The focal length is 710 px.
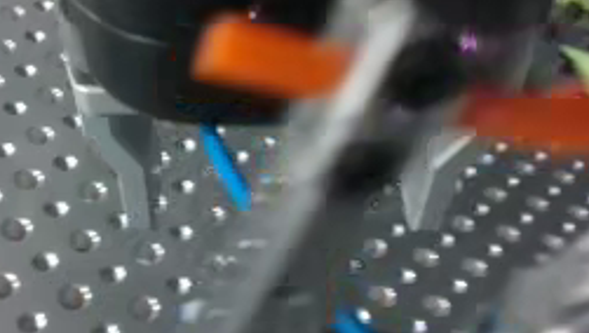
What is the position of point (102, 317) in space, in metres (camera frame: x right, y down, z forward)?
(-0.054, 0.043, 0.198)

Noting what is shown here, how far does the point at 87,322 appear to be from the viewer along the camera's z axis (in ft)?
0.64

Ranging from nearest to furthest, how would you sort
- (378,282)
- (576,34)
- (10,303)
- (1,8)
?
1. (10,303)
2. (378,282)
3. (1,8)
4. (576,34)

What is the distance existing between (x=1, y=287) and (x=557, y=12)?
35.8 cm

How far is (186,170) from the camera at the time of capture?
0.25 metres

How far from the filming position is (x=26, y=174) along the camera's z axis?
222 millimetres

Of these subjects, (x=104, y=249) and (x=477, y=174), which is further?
(x=477, y=174)

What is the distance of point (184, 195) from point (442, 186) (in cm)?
10.5

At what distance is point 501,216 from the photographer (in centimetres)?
29.2

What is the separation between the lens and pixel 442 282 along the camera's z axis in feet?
0.84

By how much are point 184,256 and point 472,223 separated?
120 mm

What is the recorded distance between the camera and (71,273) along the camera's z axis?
8.01 inches

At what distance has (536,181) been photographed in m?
0.32

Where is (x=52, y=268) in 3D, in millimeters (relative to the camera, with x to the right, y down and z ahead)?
(-70, 30, 202)

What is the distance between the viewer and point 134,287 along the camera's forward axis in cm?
20.8

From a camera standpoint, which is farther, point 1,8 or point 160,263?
point 1,8

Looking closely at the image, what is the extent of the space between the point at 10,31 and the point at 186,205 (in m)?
0.10

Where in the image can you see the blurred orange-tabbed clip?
(273, 69)
